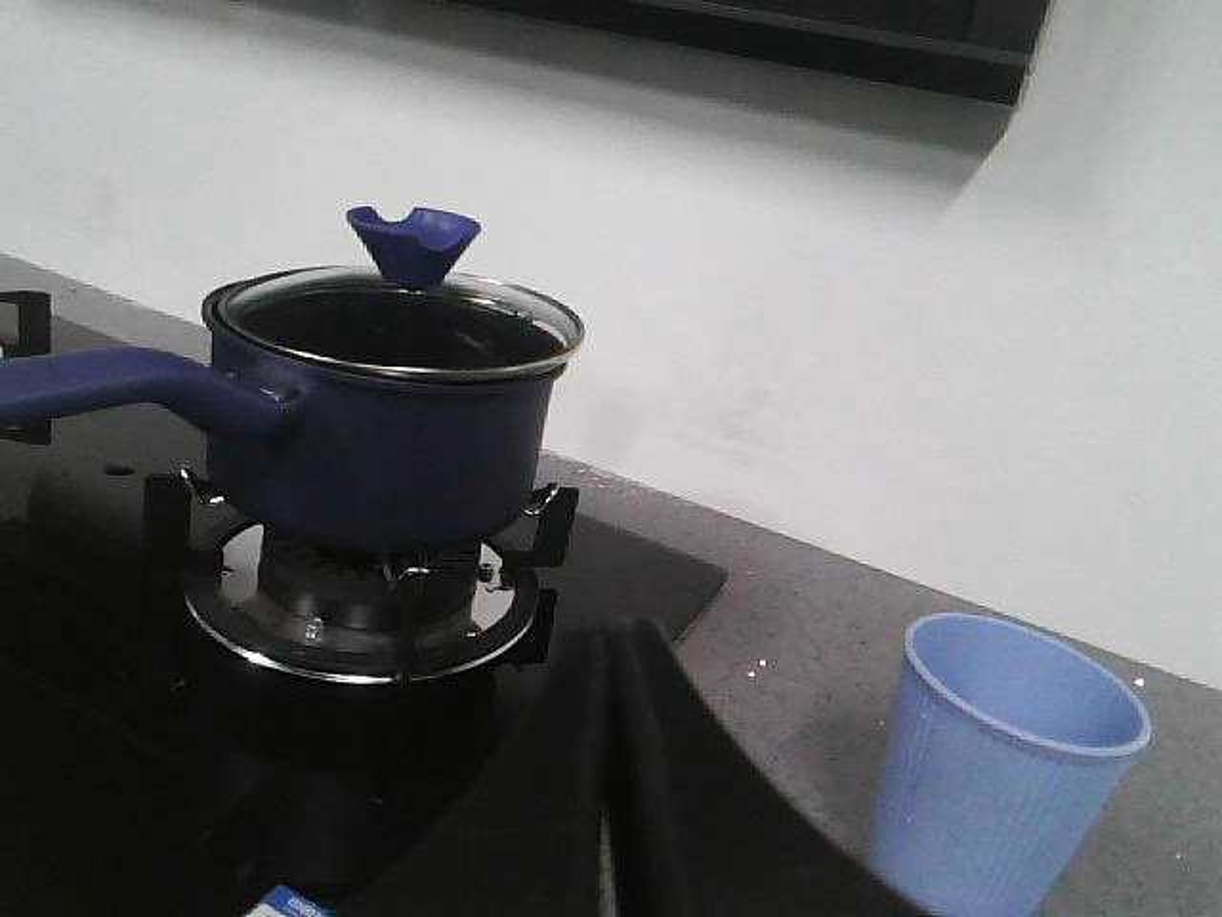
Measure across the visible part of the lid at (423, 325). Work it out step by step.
Physical size: about 16.5 cm
Endpoints: (212, 313), (584, 335)
Apparent size = sqrt((584 - 212)^2 + (335 - 313)^2) = 373 px
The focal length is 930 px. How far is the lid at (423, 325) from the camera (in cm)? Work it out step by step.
Depth = focal length * physical size / apparent size = 930 * 16.5 / 373 = 41.1 cm
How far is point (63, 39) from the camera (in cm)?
85.1
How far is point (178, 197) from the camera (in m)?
0.84
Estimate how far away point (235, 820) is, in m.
0.34
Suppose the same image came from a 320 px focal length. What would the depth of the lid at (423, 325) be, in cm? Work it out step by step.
Depth = focal length * physical size / apparent size = 320 * 16.5 / 373 = 14.2 cm
